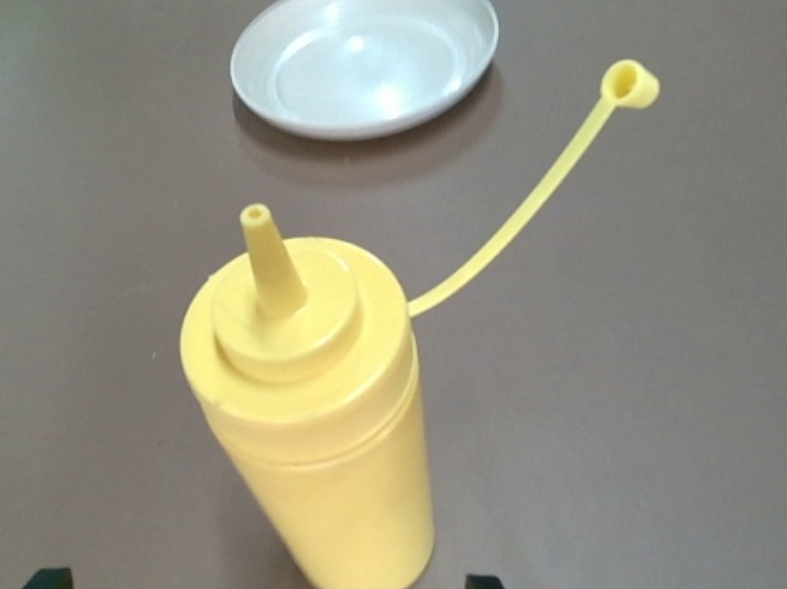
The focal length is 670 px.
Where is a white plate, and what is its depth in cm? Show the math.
Pixel: (361, 54)
Endpoints: (233, 87), (497, 21)
Apparent size = √((497 − 233)² + (87 − 21)²) = 272 px
Actual size ≈ 19.9 cm
Depth = focal length × actual size ÷ apparent size = 670 × 19.9 ÷ 272 = 49.0 cm
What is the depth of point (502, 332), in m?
0.350
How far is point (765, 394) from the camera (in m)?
0.304
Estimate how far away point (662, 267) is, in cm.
35.4
